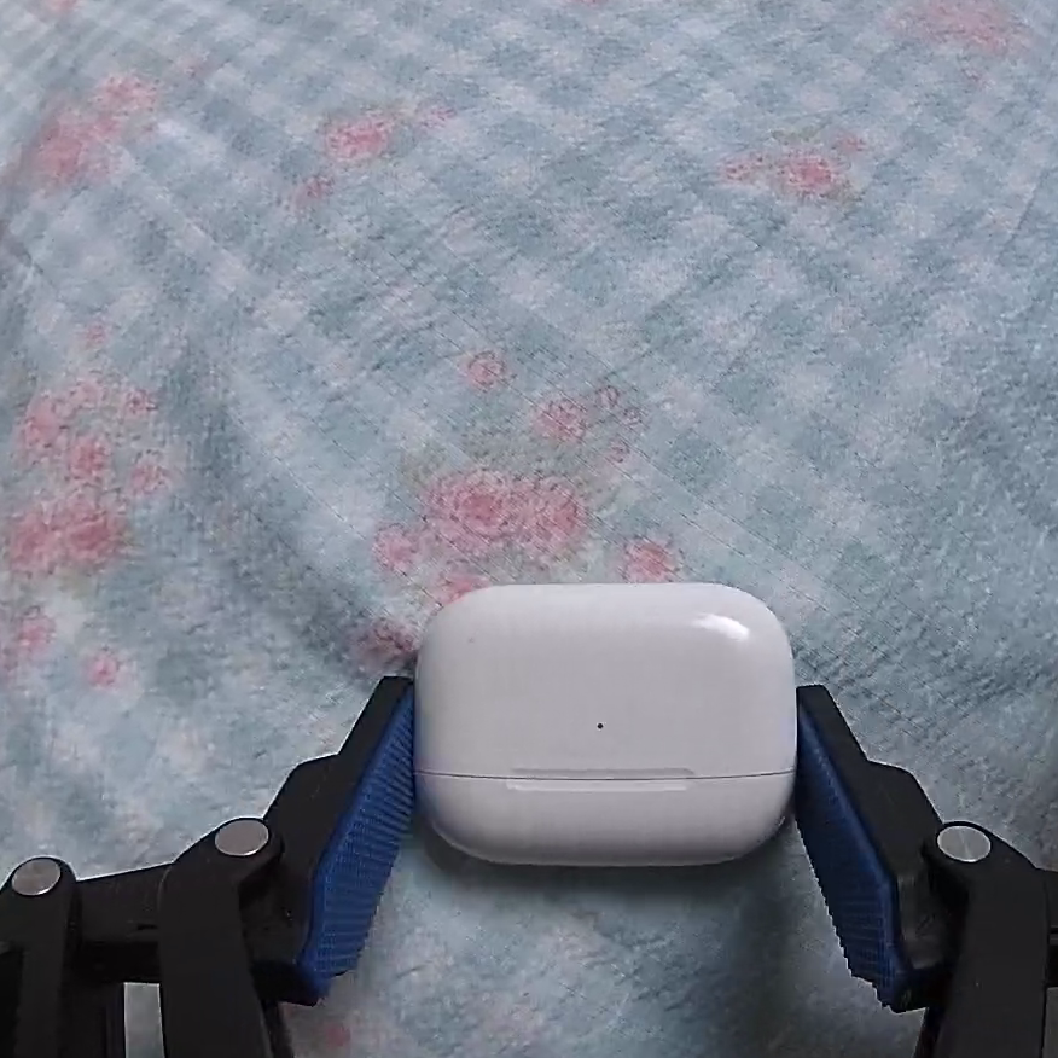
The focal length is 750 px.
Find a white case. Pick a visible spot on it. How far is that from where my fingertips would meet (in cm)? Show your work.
Where the fingertips would meet: pixel (604, 742), depth ≈ 13.1 cm
White case: pixel (589, 721), depth ≈ 10.3 cm
Forward = object depth − fingertip depth = 10.3 − 13.1 = -2.8 cm
Right of the fingertips ≈ -0.2 cm
Down from the fingertips ≈ -1.0 cm
Total distance = √(forward² + right² + down²) = √((-2.8)² + (-0.2)² + (-1.0)²) = 3.0 cm
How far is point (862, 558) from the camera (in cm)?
12.4
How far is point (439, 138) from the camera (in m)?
0.144
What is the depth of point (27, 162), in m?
0.145
